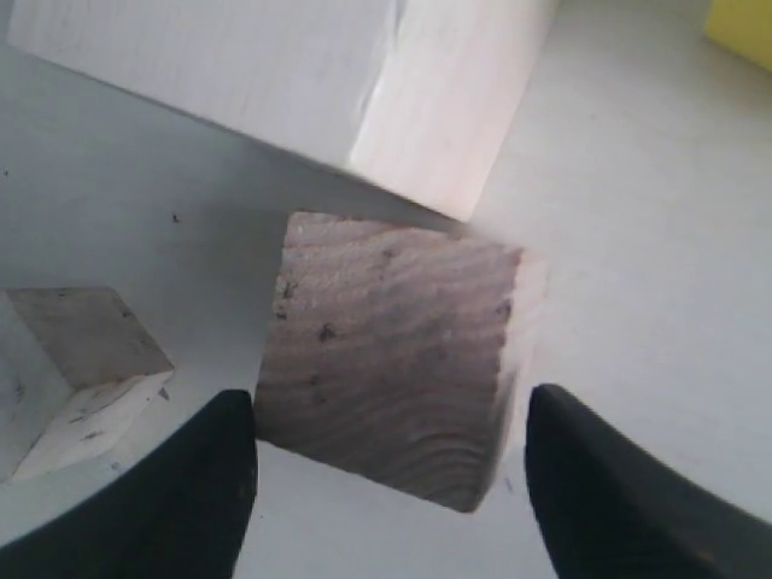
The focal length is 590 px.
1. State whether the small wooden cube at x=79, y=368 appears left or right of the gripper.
left
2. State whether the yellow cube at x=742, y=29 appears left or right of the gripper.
right
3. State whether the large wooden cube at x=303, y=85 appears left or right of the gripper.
left
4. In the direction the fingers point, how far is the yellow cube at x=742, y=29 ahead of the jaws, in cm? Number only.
3.3
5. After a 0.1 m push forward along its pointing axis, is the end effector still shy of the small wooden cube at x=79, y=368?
No
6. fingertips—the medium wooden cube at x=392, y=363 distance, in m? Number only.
0.017
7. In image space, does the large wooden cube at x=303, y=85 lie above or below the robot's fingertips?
Above
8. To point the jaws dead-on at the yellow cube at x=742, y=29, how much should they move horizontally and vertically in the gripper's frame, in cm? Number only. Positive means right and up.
(7.4, 7.6)
